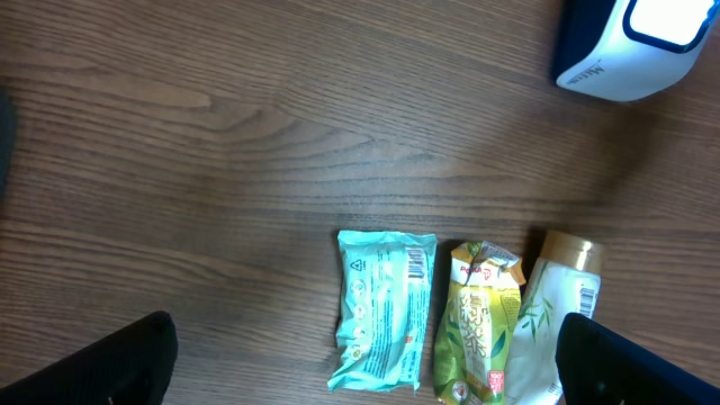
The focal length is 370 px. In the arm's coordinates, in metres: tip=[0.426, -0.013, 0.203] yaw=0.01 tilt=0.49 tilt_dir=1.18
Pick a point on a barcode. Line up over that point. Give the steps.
Barcode: pixel (416, 254)
Going straight down, the gripper lands at: (309, 241)
Offset right in the picture ≈ 0.085 m
Offset up in the picture ≈ -0.010 m
Picture right, in the arm's axes = (cos(yaw), sin(yaw)) = (cos(0.01), sin(0.01)) = (1.000, 0.010)
Picture up, in the arm's axes = (-sin(yaw), cos(yaw)) = (-0.010, 1.000)
Move = offset right * picture right + offset up * picture up = 0.085 * (1.000, 0.010) + (-0.010) * (-0.010, 1.000) = (0.085, -0.009) m
Target = tip + move = (0.426, -0.013) + (0.085, -0.009) = (0.511, -0.022) m
Length of the move = sqrt(0.085^2 + (-0.009)^2) = 0.085 m
Lined up already (within 0.02 m)? 0.085 >= 0.02, so no
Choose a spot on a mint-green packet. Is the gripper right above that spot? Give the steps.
Mint-green packet: pixel (388, 258)
Going straight down, the gripper lands at: (309, 241)
Offset right in the picture ≈ 0.061 m
Offset up in the picture ≈ -0.012 m
Picture right, in the arm's axes = (cos(yaw), sin(yaw)) = (cos(0.01), sin(0.01)) = (1.000, 0.010)
Picture up, in the arm's axes = (-sin(yaw), cos(yaw)) = (-0.010, 1.000)
Move = offset right * picture right + offset up * picture up = 0.061 * (1.000, 0.010) + (-0.012) * (-0.010, 1.000) = (0.061, -0.011) m
Target = tip + move = (0.426, -0.013) + (0.061, -0.011) = (0.487, -0.024) m
Length of the move = sqrt(0.061^2 + (-0.011)^2) = 0.062 m
Lined up (within 0.02 m)? 0.062 >= 0.02, so no
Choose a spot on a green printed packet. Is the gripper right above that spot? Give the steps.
Green printed packet: pixel (478, 322)
Going straight down, the gripper lands at: (309, 241)
Offset right in the picture ≈ 0.125 m
Offset up in the picture ≈ -0.057 m
Picture right, in the arm's axes = (cos(yaw), sin(yaw)) = (cos(0.01), sin(0.01)) = (1.000, 0.010)
Picture up, in the arm's axes = (-sin(yaw), cos(yaw)) = (-0.010, 1.000)
Move = offset right * picture right + offset up * picture up = 0.125 * (1.000, 0.010) + (-0.057) * (-0.010, 1.000) = (0.126, -0.056) m
Target = tip + move = (0.426, -0.013) + (0.126, -0.056) = (0.552, -0.069) m
Length of the move = sqrt(0.126^2 + (-0.056)^2) = 0.138 m
Lined up (within 0.02 m)? 0.138 >= 0.02, so no
